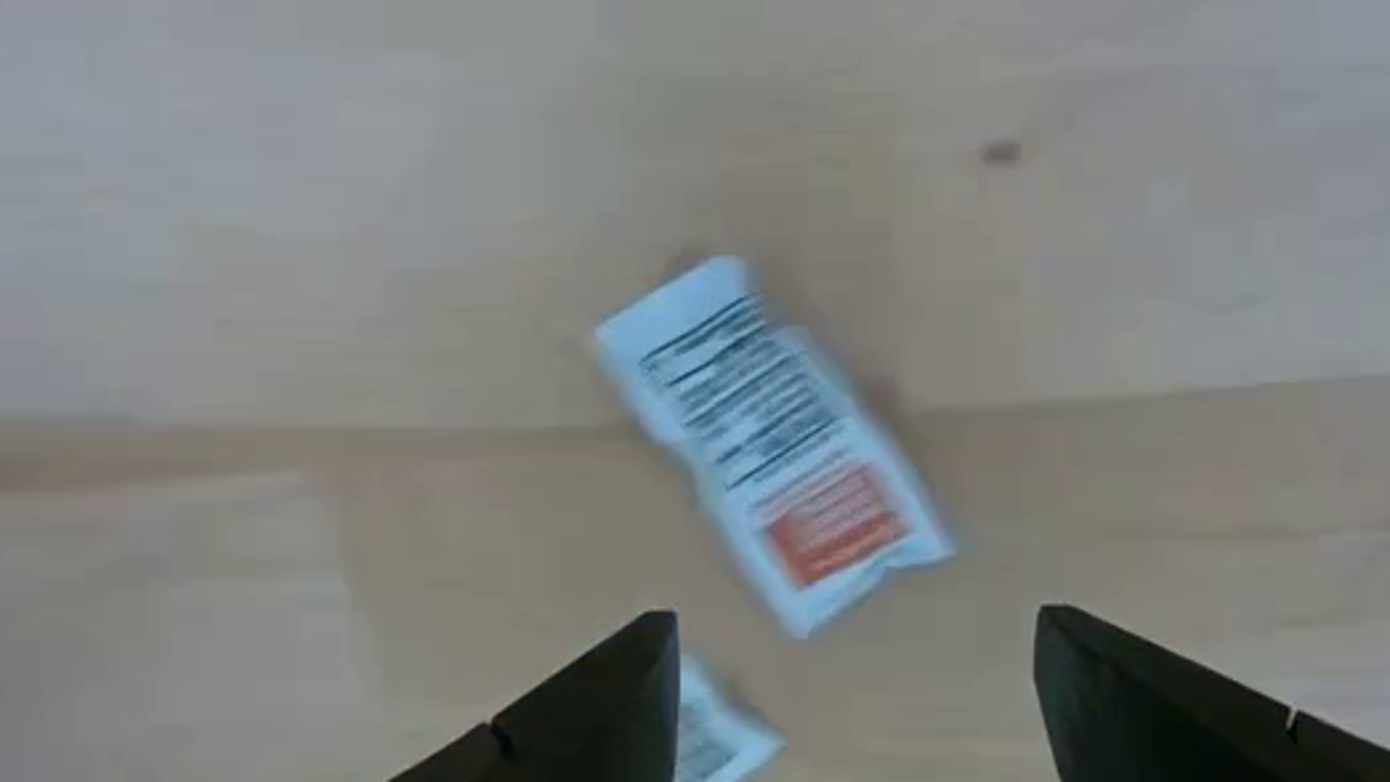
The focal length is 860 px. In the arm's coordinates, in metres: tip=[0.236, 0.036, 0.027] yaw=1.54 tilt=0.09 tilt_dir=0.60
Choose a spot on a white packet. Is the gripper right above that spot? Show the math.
White packet: pixel (772, 442)
Going straight down, the gripper lands at: (825, 525)
Error right in the picture: about -0.008 m
Error up in the picture: about 0.014 m
Picture right, in the arm's axes = (cos(yaw), sin(yaw)) = (cos(1.54), sin(1.54)) = (0.031, 1.000)
Picture up, in the arm's axes = (-sin(yaw), cos(yaw)) = (-1.000, 0.031)
Move = error right * picture right + error up * picture up = -0.008 * (0.031, 1.000) + 0.014 * (-1.000, 0.031) = (-0.014, -0.008) m
Target = tip + move = (0.236, 0.036) + (-0.014, -0.008) = (0.222, 0.028) m
Distance to move = sqrt((-0.014)^2 + (-0.008)^2) = 0.016 m
Lined up (within 0.02 m)? 0.016 < 0.02, so yes
